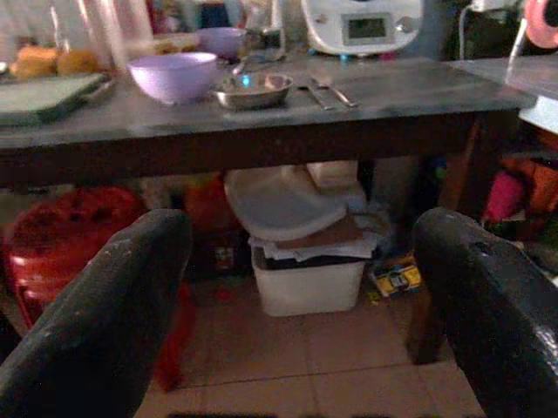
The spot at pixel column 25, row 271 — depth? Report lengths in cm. 64.7cm.
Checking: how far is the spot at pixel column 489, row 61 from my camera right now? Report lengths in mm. 748mm.
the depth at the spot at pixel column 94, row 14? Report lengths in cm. 72.1cm.
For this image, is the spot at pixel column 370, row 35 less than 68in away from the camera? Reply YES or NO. YES.
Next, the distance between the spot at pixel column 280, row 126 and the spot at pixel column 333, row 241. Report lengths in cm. 49.6cm.
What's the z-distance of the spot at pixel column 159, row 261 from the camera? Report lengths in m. 0.077m.
